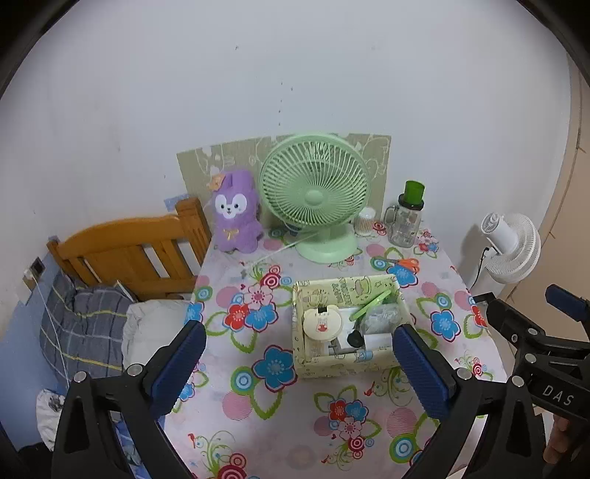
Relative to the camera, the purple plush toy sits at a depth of 22.9 inches.
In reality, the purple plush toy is 4.5 inches wide.
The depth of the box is 16.6 inches.
